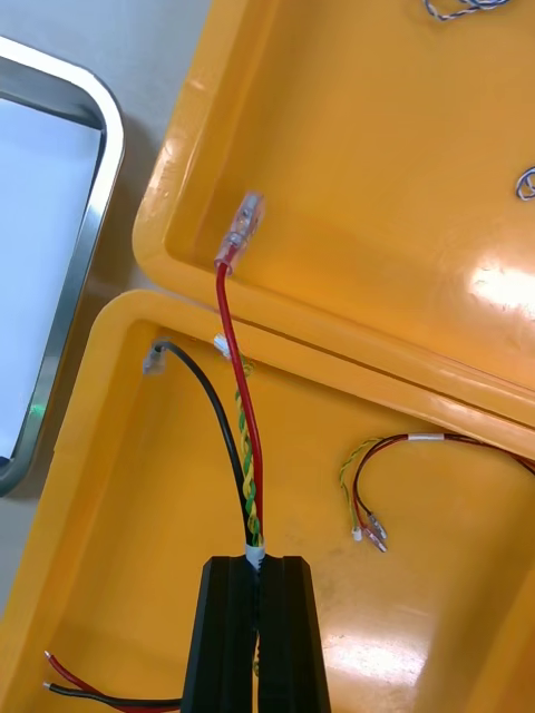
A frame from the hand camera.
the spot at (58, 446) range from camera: 9 inches
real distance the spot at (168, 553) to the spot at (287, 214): 9 inches
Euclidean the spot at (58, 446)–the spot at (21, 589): 3 inches
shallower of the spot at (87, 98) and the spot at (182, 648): the spot at (87, 98)
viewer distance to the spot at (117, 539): 12 inches
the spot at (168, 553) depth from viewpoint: 12 inches
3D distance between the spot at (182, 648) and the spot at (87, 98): 14 inches
